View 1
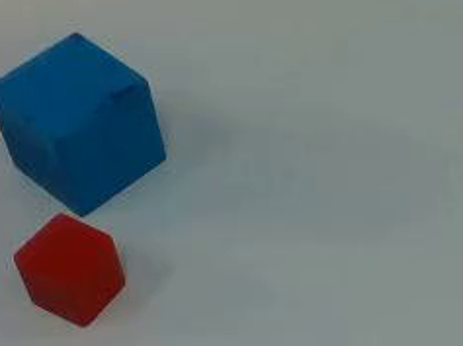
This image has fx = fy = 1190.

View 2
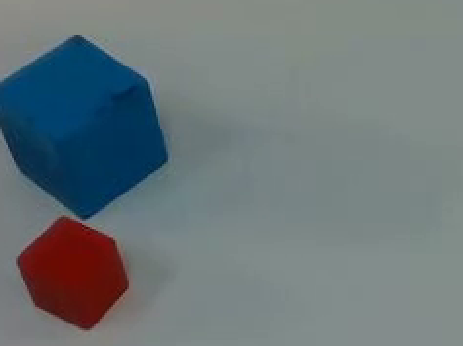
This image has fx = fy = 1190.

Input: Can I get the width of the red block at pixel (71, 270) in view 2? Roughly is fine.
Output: Roughly 4 centimeters.
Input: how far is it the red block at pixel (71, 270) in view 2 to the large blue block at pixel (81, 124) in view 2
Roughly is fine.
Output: My estimate is 6 centimeters.
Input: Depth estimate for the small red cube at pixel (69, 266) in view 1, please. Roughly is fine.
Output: 47 centimeters or so.
